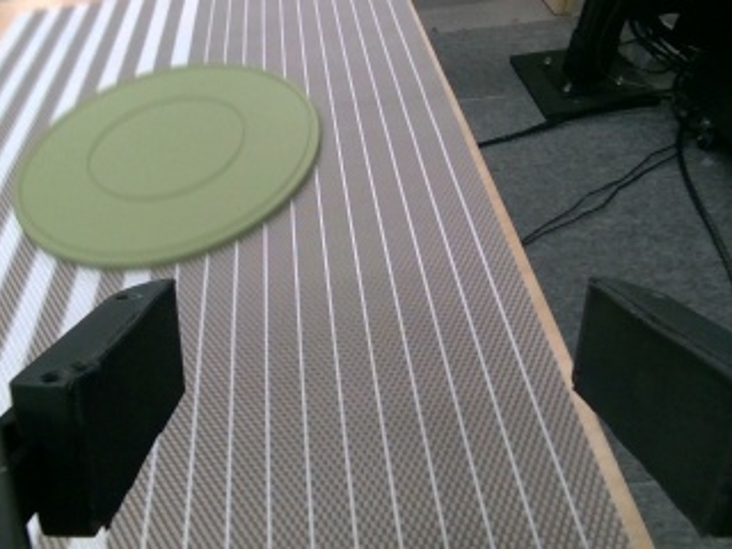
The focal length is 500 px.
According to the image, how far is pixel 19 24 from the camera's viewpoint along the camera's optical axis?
0.37 metres

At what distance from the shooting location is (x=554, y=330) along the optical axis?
18.6 centimetres

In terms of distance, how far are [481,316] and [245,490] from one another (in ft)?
0.34

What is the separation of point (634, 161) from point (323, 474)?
127.9cm

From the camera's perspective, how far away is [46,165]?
0.25 metres

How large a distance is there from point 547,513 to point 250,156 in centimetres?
19.8

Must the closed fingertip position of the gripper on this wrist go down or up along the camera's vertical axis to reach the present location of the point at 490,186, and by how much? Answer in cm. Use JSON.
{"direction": "up", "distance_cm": 4.7}

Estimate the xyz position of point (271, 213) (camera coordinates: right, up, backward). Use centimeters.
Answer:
(-4.3, 2.8, -22.4)

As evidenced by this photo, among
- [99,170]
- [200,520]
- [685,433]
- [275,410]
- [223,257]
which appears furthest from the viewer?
[99,170]

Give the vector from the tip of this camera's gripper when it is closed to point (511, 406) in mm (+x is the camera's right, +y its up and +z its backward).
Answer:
(46, -37, -56)

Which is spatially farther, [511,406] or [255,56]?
[255,56]

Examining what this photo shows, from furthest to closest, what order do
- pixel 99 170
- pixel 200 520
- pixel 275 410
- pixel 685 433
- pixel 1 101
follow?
pixel 1 101 > pixel 99 170 > pixel 275 410 > pixel 200 520 > pixel 685 433

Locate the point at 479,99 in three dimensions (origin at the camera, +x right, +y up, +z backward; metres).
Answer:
(0.311, 0.483, -1.390)

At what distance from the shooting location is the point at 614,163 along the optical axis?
120.5 centimetres

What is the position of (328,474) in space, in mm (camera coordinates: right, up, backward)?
(-12, -63, -157)

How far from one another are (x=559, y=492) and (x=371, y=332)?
0.261ft

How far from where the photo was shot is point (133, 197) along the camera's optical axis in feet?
0.77

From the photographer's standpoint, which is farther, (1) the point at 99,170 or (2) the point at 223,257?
(1) the point at 99,170

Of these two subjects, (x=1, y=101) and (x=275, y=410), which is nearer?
(x=275, y=410)

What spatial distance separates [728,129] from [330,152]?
1234mm

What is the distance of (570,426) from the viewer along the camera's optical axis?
164 mm

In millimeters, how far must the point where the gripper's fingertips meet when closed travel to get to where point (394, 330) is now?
77

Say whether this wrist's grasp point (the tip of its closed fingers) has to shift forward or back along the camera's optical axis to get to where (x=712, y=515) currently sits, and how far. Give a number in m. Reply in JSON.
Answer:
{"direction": "back", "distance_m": 0.044}

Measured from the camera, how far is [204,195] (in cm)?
23.2

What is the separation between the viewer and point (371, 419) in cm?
16.7

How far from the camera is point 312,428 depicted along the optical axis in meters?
0.17

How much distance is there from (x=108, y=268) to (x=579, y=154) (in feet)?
4.06
